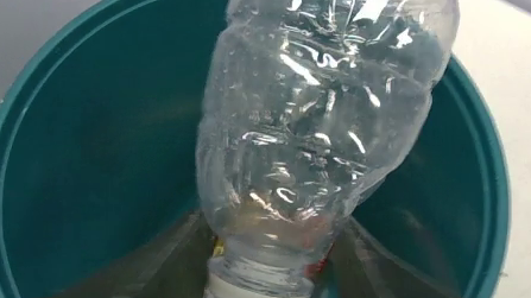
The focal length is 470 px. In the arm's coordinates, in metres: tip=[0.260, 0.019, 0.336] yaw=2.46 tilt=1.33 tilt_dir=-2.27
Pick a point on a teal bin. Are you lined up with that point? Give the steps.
Teal bin: at (88, 163)
Where the gripper would land if it went straight down: (271, 222)
Offset right in the picture ≈ -0.115 m
Offset up in the picture ≈ 0.083 m
Picture right, in the arm's axes = (cos(yaw), sin(yaw)) = (cos(2.46), sin(2.46)) = (-0.777, 0.630)
Picture up, in the arm's axes = (-sin(yaw), cos(yaw)) = (-0.630, -0.777)
Move = offset right × picture right + offset up × picture up = -0.115 × (-0.777, 0.630) + 0.083 × (-0.630, -0.777) = (0.037, -0.137) m
Target = tip + move = (0.260, 0.019) + (0.037, -0.137) = (0.297, -0.118) m
Distance to move = √(0.037² + (-0.137)²) = 0.142 m
Lined up (within 0.02 m)? 0.142 ≥ 0.02, so no
